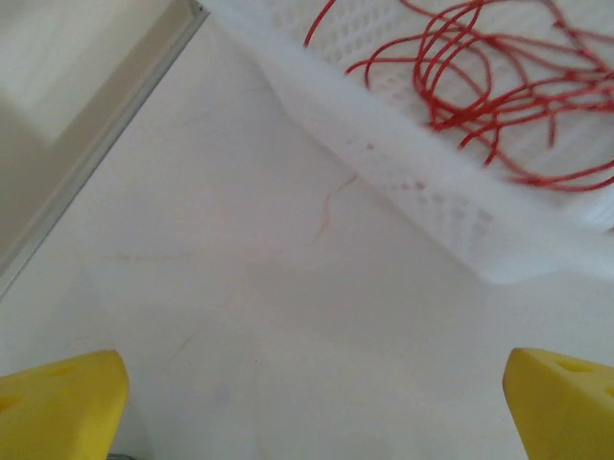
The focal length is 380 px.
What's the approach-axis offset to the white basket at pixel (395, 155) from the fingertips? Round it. It's 2 inches.
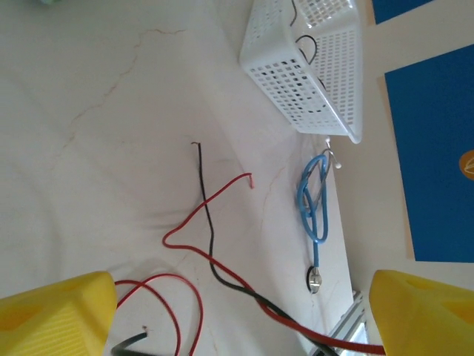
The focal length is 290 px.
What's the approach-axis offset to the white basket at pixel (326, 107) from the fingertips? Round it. It's 14 inches.
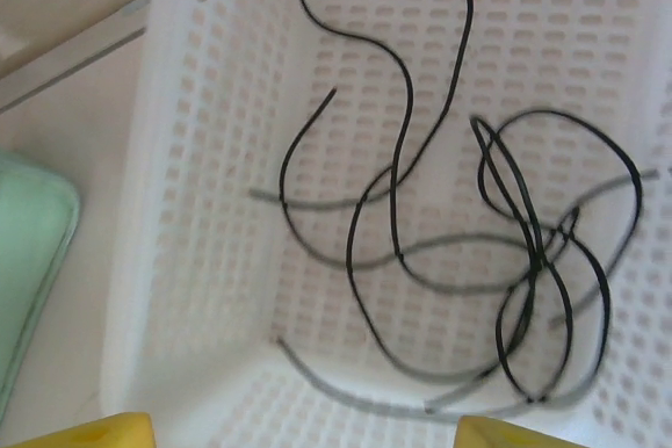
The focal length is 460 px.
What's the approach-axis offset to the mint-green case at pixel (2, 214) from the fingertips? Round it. It's 7 inches.
